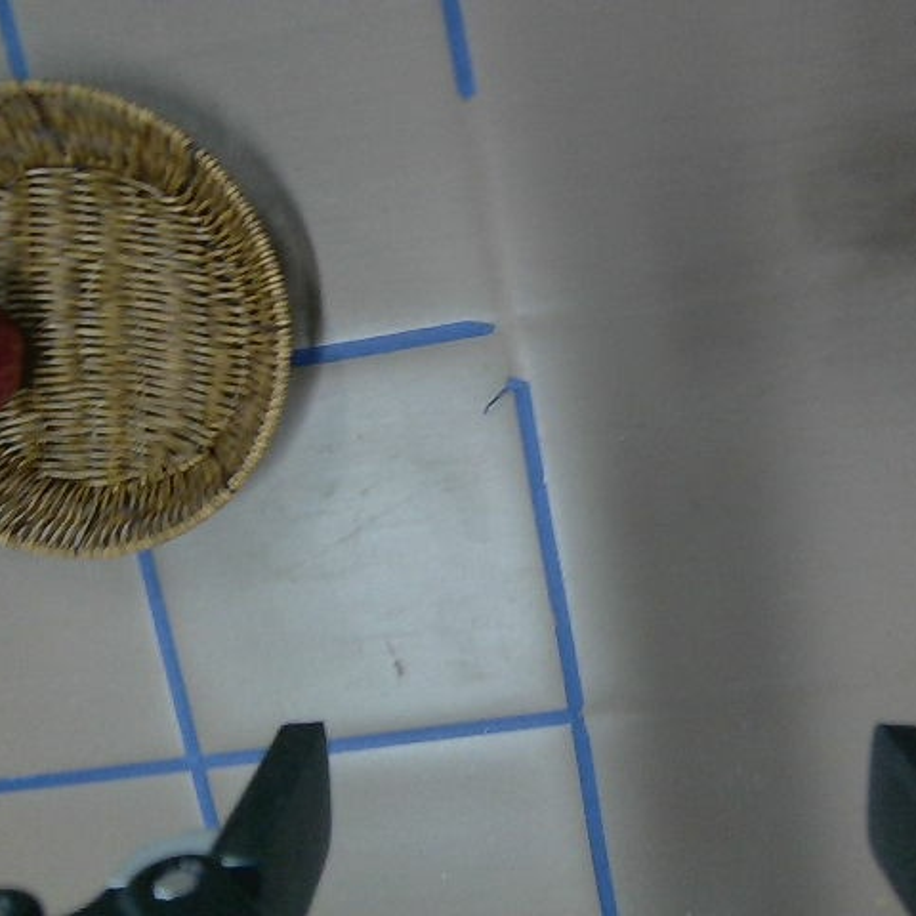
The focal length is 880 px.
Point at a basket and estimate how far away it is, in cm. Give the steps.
Position in the image: (46, 195)
Endpoints: (91, 90), (91, 556)
Span in pixels = 556 - 90 = 466 px
Actual span ≈ 24.8 cm
Distance = focal length · actual span / span in pixels = 880 · 24.8 / 466 = 46.8 cm
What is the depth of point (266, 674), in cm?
54.1
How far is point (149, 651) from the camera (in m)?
0.544
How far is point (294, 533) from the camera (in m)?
0.525
